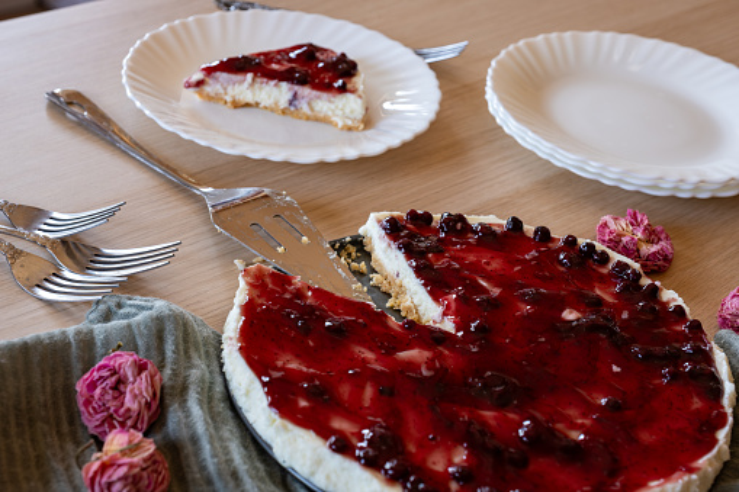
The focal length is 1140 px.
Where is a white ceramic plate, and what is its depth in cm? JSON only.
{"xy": [257, 126], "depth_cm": 70.4}
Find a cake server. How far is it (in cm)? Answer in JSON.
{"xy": [235, 208], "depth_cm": 62.4}
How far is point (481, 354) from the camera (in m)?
0.546
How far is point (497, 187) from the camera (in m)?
0.681
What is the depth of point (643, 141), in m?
0.716
